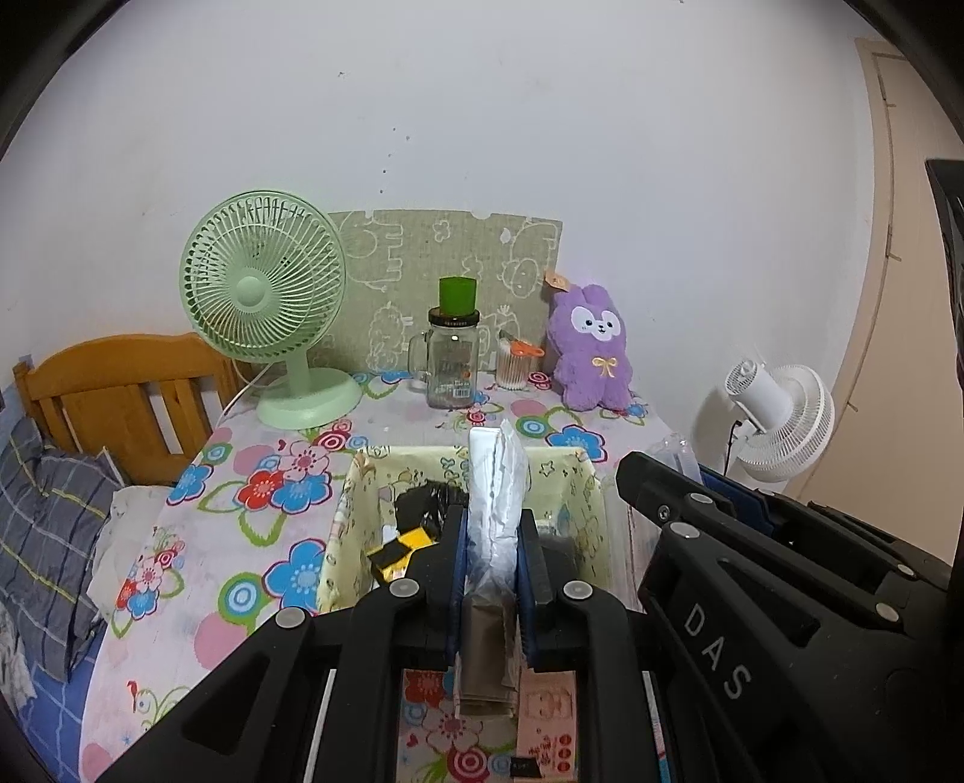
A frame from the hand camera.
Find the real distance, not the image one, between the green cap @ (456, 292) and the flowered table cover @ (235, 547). Around 0.408 meters, point to point.
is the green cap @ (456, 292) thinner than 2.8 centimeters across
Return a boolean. False
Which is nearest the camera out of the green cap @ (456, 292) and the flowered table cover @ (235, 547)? The flowered table cover is closer to the camera.
